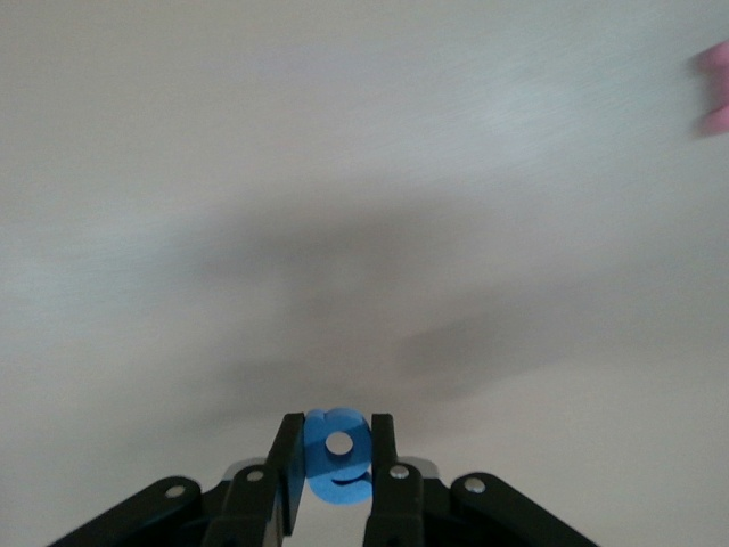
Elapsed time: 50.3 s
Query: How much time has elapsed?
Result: The elapsed time is 50.3 s.
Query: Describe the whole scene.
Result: A black two-fingered gripper holds a small blue piece with a round hole above a plain, pale surface. Soft shadows fall across the middle of the surface. Part of a pink object shows at the right edge.
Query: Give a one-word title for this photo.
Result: Grasp
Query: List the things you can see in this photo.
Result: black gripper, blue piece with a hole, pink object, pale surface
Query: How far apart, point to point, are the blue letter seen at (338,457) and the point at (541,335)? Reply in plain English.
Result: Straight-line distance, the blue letter seen at (338,457) to the point at (541,335): 4.2 in.
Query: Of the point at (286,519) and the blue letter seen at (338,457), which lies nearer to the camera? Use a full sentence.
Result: Weighing the point at (286,519) against the blue letter seen at (338,457) for camera distance, the nearer is the point at (286,519).
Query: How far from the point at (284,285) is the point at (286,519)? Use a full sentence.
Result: Between the point at (286,519) and the point at (284,285), the distance is 4.1 in.
